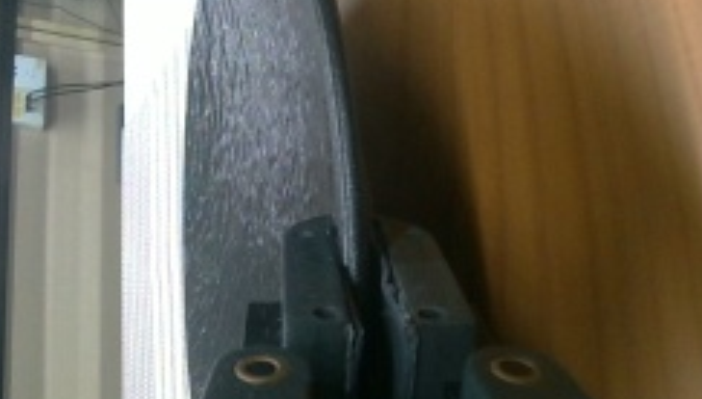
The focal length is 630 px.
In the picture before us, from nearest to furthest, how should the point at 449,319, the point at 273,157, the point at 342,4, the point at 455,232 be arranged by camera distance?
the point at 449,319
the point at 455,232
the point at 273,157
the point at 342,4

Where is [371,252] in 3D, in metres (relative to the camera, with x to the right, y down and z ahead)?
(0.003, 0.008, 0.096)

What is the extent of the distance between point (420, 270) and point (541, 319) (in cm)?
4.8

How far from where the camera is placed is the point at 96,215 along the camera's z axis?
4.832 feet

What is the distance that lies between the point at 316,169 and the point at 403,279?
6.5 cm

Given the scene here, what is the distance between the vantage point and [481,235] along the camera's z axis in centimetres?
14.5

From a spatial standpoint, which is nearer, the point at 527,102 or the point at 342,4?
the point at 527,102

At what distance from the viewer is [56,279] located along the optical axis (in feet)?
4.548

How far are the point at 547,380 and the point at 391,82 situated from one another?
12.1 centimetres

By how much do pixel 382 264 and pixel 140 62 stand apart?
424mm

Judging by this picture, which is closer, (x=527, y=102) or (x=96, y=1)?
(x=527, y=102)

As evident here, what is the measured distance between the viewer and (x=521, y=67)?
138mm

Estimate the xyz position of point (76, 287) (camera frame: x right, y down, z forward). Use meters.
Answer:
(-0.645, 0.206, 1.407)

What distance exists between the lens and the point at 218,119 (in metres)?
0.225

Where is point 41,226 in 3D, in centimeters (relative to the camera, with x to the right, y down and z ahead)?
(-72.1, 6.3, 139.4)

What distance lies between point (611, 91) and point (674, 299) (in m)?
0.039

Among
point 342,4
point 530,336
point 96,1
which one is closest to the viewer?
point 530,336

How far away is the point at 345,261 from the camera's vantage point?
95 millimetres

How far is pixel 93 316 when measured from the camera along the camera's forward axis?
4.636 ft

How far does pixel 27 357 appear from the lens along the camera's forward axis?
131.0 cm

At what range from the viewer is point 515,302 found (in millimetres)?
134

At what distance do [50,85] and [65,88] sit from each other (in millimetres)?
34

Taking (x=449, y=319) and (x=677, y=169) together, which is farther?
(x=677, y=169)
